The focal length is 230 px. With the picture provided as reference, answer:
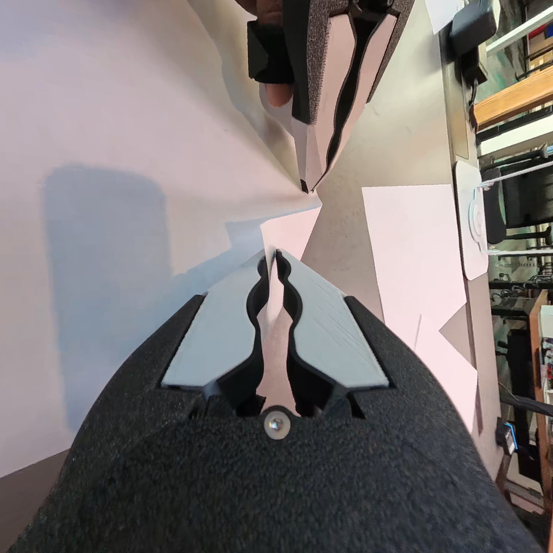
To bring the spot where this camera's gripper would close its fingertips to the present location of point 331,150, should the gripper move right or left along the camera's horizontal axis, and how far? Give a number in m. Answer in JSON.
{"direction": "right", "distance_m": 0.039}

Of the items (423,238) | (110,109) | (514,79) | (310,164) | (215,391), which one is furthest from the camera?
(514,79)

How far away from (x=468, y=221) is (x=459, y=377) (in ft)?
0.955

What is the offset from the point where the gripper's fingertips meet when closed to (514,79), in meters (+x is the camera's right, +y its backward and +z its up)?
(4.952, -4.668, 4.082)

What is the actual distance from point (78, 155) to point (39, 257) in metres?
0.050

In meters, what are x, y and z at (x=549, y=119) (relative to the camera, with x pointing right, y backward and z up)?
(2.886, -2.456, 1.666)

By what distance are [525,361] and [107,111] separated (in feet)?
6.822

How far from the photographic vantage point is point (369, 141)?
0.257m

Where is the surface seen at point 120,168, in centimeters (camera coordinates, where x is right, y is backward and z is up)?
(-7.9, -11.8, 5.5)

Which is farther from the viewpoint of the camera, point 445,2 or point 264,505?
point 445,2

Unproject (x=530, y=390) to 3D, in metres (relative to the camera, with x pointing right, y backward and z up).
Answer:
(1.506, -1.373, -0.673)

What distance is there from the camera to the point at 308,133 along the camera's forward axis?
0.136 m

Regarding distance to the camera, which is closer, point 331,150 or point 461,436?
point 461,436

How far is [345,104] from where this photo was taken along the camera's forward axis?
5.80 inches

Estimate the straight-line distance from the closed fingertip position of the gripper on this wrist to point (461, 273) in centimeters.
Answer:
43.3

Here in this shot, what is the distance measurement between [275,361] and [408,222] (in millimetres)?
261

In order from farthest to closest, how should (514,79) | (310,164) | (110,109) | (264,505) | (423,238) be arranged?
1. (514,79)
2. (423,238)
3. (310,164)
4. (110,109)
5. (264,505)

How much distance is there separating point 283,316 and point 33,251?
0.459ft

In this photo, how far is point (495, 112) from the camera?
183.2 centimetres

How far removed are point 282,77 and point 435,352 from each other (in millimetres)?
386

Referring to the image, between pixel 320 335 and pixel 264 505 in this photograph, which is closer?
pixel 264 505

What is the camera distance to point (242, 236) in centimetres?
15.8

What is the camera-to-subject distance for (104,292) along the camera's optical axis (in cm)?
11.2

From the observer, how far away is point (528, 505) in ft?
6.911

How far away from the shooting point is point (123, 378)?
0.214 ft

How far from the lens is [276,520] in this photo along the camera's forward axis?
0.129 feet

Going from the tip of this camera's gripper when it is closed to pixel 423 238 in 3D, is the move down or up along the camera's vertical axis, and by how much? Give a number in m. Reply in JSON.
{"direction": "up", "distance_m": 0.040}
